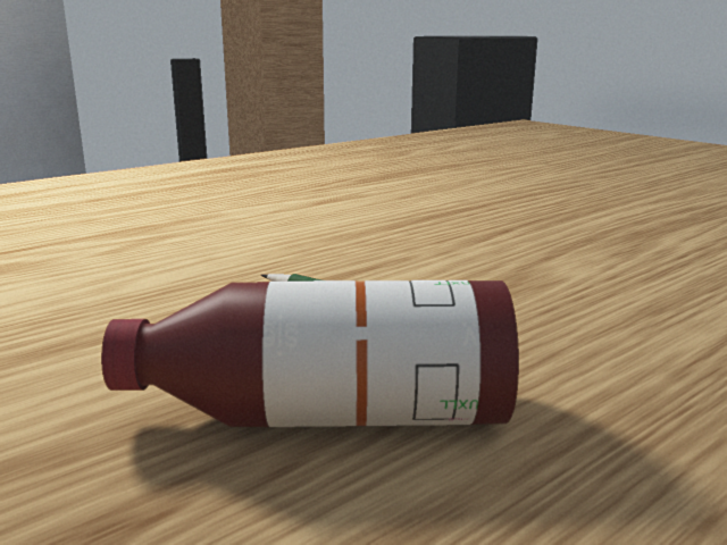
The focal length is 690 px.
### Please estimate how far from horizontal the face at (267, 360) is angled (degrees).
about 70 deg

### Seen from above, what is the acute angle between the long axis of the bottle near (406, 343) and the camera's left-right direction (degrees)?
about 1 deg

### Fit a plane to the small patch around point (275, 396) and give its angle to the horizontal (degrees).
about 83 deg

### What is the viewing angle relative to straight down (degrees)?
about 70 deg

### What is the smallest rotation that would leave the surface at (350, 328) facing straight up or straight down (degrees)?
about 46 deg

